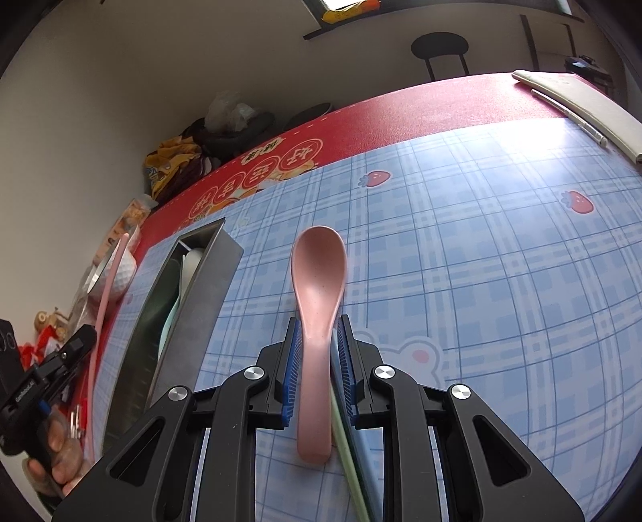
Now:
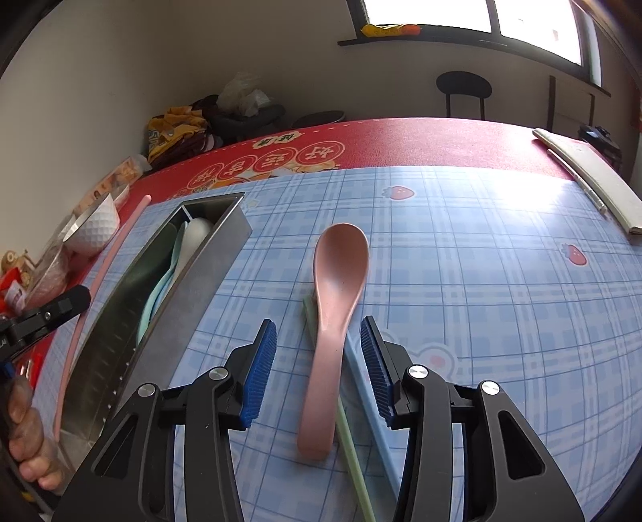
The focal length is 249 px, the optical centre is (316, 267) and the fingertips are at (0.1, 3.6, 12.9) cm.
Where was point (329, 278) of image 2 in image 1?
[308, 284]
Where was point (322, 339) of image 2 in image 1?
[308, 347]
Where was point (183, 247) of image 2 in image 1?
[183, 280]
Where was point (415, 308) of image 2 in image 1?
[395, 302]
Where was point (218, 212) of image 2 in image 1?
[207, 240]
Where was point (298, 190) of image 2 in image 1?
[281, 199]
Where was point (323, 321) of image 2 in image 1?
[307, 329]
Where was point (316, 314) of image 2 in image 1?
[301, 322]
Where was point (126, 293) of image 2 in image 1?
[146, 328]
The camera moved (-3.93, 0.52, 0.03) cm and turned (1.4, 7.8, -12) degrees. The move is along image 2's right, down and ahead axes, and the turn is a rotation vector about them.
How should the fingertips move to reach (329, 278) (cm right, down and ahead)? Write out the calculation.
In image 1: (308, 284)
Lens distortion: small
Corrected for the turn = (308, 284) rotated by (-1.4, -7.8, 12) degrees = (270, 285)
Shift in x = 270 - 329 = -59 px
Pixels from centre = 270 - 316 = -46 px
Depth = (focal length * move right - pixels from centre * move ahead) / shift = (249 * (-3.93) - (-46) * 0.03) / (-59) = (-978.57 - (-1.38)) / (-59) = -977.19 / (-59) = 16.6 cm
Right of the camera = (x - centre x) * depth / focal length = (329 - 316) * 16.6 / 249 = 0.9 cm
Down from the camera = (y - centre y) * depth / focal length = (278 - 267) * 16.6 / 249 = 0.7 cm
From the fingertips = (right, down, depth) - fingertips = (0.9, 0.7, 16.6) - (0.1, 3.6, 12.9) = (0.8, -2.9, 3.7) cm
Would closing now pinch that exact spot? no
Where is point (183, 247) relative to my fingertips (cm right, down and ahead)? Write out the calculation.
In image 1: (183, 280)
Lens distortion: noticeable, but triangulation still works here
Corrected for the turn = (183, 280) rotated by (-1.4, -7.8, 12) degrees = (135, 253)
Shift in x = 135 - 183 = -48 px
Pixels from centre = 135 - 316 = -181 px
Depth = (focal length * move right - pixels from centre * move ahead) / shift = (249 * (-3.93) - (-181) * 0.03) / (-48) = (-978.57 - (-5.43)) / (-48) = -973.14 / (-48) = 20.3 cm
Right of the camera ~ -12.2 cm
Down from the camera ~ -1.8 cm
From the fingertips = (right, down, depth) - fingertips = (-12.2, -1.8, 20.3) - (0.1, 3.6, 12.9) = (-12.3, -5.4, 7.4) cm
Would closing now pinch that exact spot? no
